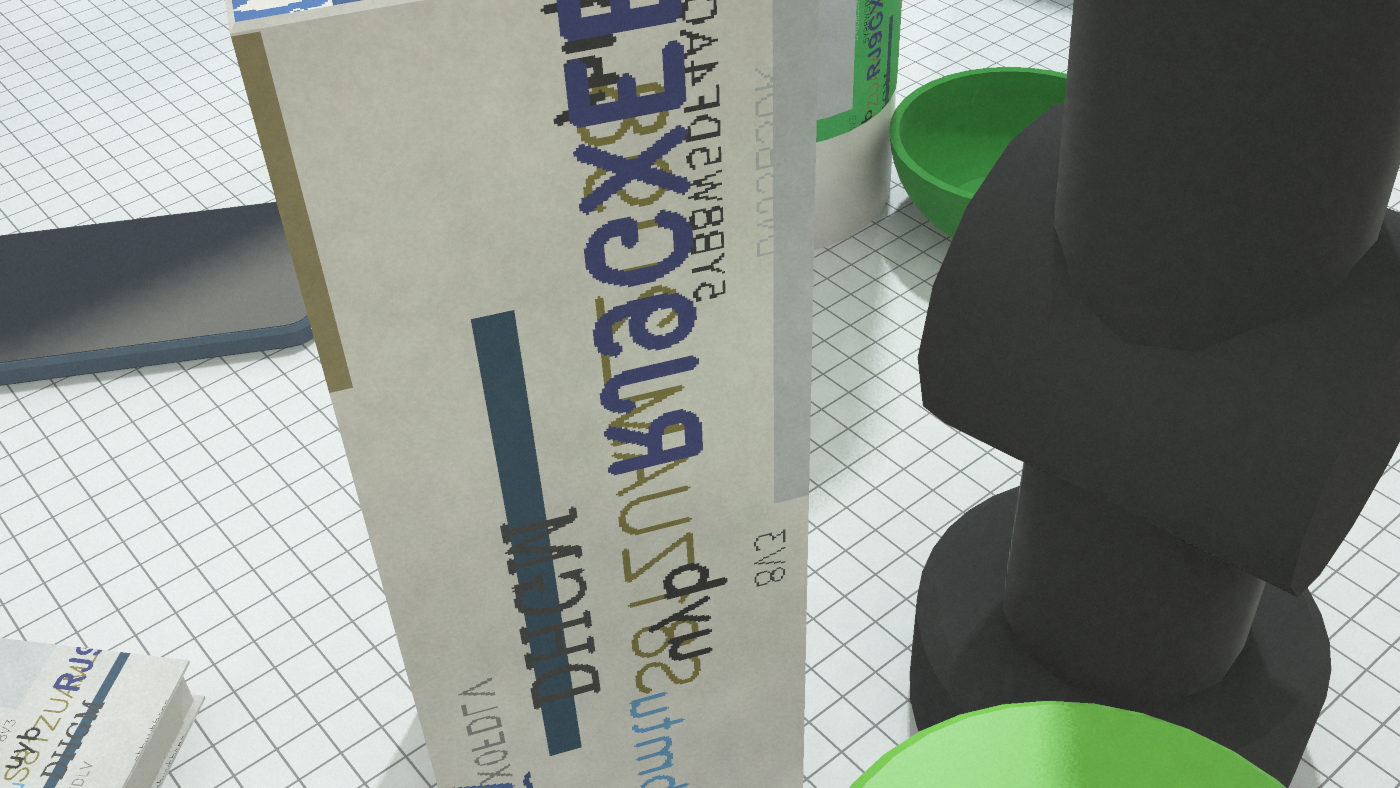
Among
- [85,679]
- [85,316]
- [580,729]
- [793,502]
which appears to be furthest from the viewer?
[85,316]

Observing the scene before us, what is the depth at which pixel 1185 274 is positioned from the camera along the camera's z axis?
219mm

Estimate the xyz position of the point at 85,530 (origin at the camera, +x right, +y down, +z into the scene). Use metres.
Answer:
(-0.162, 0.036, 0.385)

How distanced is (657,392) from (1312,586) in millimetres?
220

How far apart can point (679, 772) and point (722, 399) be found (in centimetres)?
9.1

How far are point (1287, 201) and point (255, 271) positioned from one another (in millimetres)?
332

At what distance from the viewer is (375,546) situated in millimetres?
211

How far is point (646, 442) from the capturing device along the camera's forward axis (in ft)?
0.70

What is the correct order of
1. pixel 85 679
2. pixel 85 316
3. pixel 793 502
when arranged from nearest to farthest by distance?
pixel 793 502, pixel 85 679, pixel 85 316

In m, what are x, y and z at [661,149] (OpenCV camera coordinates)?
(-0.005, -0.031, 0.183)

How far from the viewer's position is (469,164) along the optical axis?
0.576 feet

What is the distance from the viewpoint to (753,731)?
27.0 cm

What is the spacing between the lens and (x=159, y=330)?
434 mm

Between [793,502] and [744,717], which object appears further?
[744,717]

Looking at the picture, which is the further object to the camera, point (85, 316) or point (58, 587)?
point (85, 316)

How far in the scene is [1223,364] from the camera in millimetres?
226

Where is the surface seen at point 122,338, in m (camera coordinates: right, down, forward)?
(-0.170, -0.016, 0.432)

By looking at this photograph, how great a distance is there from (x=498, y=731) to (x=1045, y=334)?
0.11 metres

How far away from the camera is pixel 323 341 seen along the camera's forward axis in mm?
186

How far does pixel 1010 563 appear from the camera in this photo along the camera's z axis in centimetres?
30.0

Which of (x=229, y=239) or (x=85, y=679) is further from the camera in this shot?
(x=229, y=239)

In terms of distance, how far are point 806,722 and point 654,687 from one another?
0.292 ft

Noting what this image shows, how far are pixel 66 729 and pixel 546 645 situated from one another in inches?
5.72
